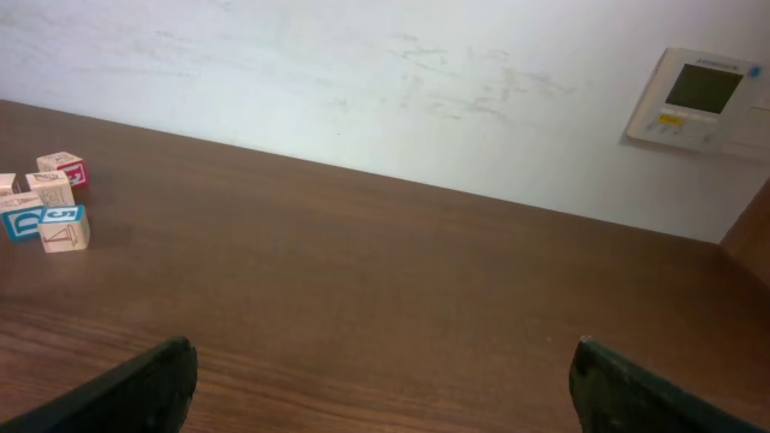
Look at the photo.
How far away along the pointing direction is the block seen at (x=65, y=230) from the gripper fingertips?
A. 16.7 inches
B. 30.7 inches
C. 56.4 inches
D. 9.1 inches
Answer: D
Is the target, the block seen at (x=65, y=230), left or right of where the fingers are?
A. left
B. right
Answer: A
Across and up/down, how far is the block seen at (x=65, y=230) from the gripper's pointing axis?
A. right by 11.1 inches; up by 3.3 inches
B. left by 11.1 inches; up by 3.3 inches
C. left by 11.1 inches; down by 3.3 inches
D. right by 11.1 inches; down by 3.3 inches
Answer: C
